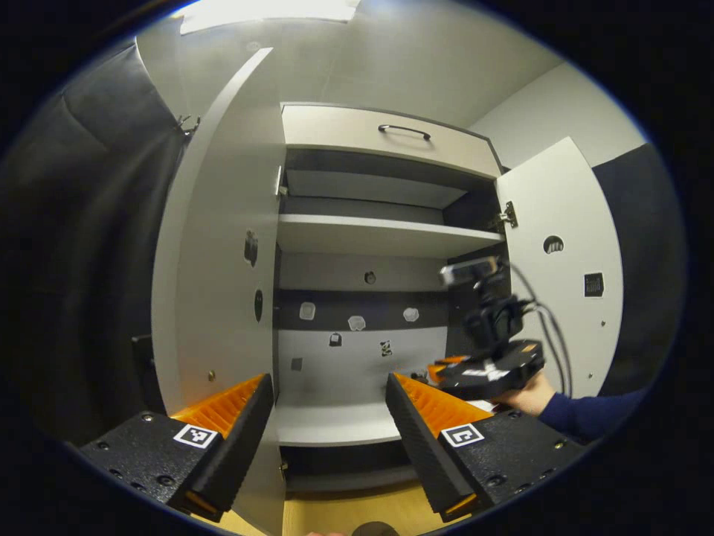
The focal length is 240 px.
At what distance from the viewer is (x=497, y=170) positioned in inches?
16.54

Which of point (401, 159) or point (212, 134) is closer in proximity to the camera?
point (212, 134)

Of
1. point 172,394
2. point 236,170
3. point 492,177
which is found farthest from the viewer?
point 492,177

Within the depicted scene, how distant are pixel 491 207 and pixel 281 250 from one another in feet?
1.653

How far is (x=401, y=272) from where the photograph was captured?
0.632 m

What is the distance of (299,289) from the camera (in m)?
0.577

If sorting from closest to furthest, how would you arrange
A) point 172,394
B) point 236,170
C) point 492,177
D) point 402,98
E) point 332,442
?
point 172,394
point 236,170
point 332,442
point 492,177
point 402,98

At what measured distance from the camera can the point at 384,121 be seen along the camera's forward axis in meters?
0.386

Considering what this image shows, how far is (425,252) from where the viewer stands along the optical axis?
572 mm

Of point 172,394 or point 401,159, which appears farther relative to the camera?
point 401,159

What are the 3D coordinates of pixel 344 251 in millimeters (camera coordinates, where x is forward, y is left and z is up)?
(561, 29, 45)

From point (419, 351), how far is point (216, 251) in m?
0.625

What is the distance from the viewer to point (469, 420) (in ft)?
0.249

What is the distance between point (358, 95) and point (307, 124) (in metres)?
1.509

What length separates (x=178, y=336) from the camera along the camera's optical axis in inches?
2.96

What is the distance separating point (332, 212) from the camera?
0.613 m

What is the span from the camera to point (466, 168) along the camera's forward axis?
403 millimetres

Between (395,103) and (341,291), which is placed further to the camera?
(395,103)

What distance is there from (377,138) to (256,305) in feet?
1.225

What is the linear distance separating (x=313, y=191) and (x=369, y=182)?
0.485ft

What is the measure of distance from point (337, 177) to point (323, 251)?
0.207 m

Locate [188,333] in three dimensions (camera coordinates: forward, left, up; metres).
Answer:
(0.084, 0.075, -0.034)

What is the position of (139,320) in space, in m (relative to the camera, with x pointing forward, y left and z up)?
(0.421, 0.575, -0.159)
